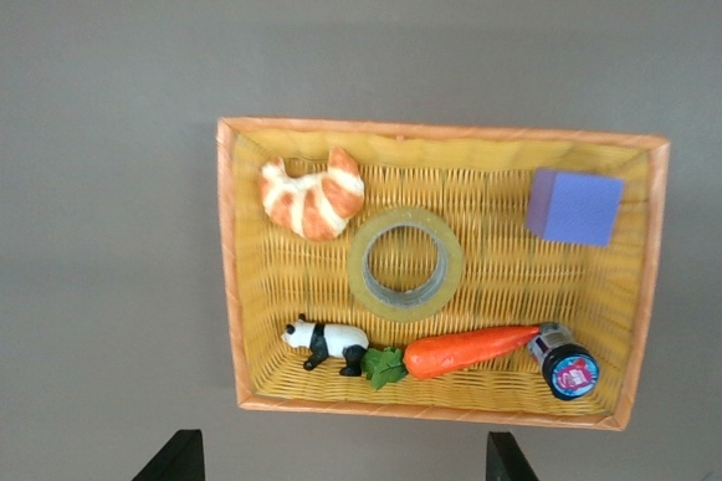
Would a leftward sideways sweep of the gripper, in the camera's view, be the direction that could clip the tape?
no
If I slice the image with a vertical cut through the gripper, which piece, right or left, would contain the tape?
right
